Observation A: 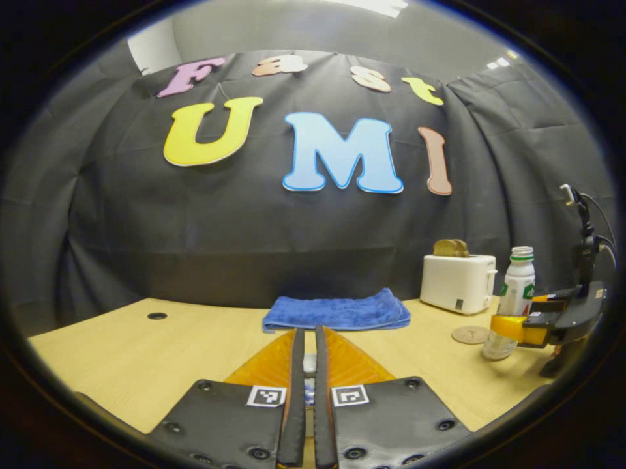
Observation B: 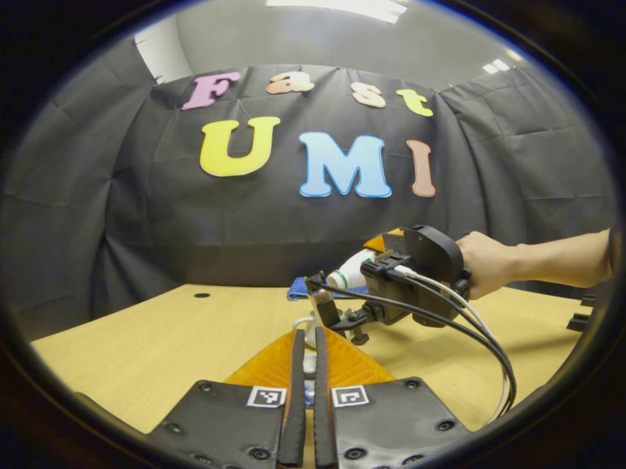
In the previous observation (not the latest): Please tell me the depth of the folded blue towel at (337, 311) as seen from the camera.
The camera is 47.9 cm from the folded blue towel at (337, 311).
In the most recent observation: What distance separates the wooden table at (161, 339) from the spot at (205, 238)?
Somewhere around 51.3 cm.
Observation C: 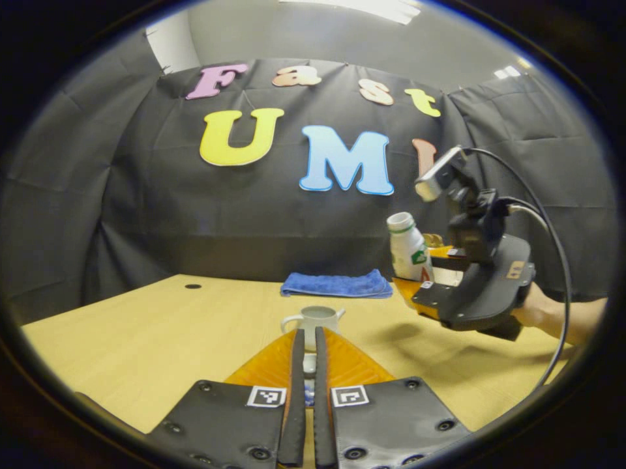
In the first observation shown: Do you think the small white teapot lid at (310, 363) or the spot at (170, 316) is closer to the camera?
Closer: the small white teapot lid at (310, 363)
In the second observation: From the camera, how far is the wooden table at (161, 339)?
The camera is 28.2 cm from the wooden table at (161, 339).
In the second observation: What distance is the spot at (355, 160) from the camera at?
Approximately 80.7 cm.
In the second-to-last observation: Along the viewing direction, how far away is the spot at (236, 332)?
That's 37.3 cm.
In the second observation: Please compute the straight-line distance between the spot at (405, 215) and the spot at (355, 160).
I get 33.4 cm.
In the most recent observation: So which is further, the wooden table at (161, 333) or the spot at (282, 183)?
It would be the spot at (282, 183).
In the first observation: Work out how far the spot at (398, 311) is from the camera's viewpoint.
It's roughly 44.7 cm from the lens.
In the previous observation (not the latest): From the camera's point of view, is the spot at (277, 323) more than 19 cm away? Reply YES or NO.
YES.
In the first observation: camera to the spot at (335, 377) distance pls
5.9 cm or so.
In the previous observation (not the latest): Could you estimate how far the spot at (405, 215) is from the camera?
About 82.5 cm from the camera.
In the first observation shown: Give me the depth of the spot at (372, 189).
I'd say 60.5 cm.
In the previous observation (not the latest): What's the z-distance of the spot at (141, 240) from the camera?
That's 66.8 cm.
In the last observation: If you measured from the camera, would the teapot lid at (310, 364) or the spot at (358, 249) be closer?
The teapot lid at (310, 364), by the look of it.
